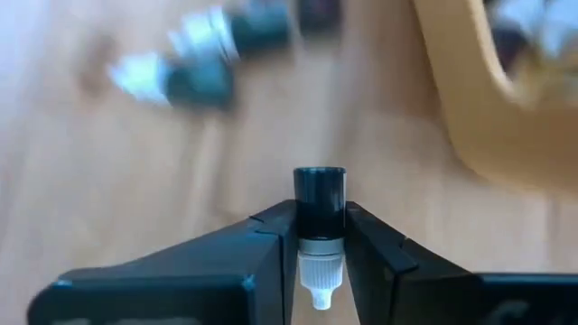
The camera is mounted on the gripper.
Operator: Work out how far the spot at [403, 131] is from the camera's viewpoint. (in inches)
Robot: 4.7 inches
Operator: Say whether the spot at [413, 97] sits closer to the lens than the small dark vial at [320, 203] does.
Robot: No
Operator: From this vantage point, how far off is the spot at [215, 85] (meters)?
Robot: 0.116 meters
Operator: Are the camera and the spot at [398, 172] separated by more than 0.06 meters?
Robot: Yes
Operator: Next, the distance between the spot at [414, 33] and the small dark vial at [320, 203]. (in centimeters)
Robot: 8.9 centimeters
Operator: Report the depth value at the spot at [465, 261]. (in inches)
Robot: 4.3 inches
